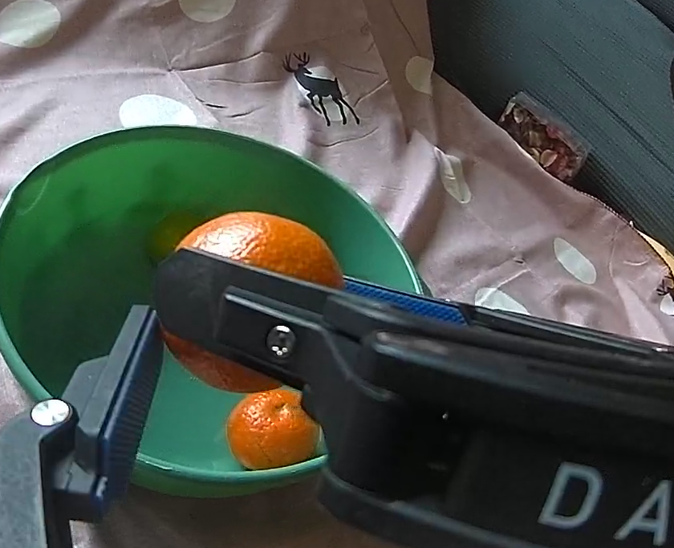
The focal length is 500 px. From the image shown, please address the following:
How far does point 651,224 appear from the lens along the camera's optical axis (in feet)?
1.825

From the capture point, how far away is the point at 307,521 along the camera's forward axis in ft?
0.730

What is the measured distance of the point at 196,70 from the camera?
451 millimetres

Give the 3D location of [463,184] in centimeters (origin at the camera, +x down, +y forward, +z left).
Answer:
(-9.7, 54.0, -14.5)

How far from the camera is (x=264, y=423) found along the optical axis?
21.5 centimetres

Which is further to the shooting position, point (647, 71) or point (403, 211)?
point (647, 71)

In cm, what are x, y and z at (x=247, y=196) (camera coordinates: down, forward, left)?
(-4.8, 30.1, 5.6)

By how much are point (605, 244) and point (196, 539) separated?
0.569 metres

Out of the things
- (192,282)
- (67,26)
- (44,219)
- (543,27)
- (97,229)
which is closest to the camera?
(192,282)

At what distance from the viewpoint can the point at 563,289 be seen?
1.560 feet

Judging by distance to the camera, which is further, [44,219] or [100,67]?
[100,67]

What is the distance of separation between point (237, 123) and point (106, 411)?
0.389m

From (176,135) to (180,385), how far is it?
0.142m

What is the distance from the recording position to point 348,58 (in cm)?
53.4

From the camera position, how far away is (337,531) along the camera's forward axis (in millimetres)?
224

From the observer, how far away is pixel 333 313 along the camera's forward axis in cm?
7.3

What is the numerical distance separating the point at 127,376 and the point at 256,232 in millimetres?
50

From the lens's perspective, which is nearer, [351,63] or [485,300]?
[485,300]

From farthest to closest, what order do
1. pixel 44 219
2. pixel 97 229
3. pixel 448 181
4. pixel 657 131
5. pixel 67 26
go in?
pixel 657 131, pixel 448 181, pixel 67 26, pixel 97 229, pixel 44 219

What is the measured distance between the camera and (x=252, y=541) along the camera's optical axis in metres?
0.205

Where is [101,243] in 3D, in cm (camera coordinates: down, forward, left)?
(-1.5, 26.7, 13.8)

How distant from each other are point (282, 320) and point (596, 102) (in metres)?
0.670

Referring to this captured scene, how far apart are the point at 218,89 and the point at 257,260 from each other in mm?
388
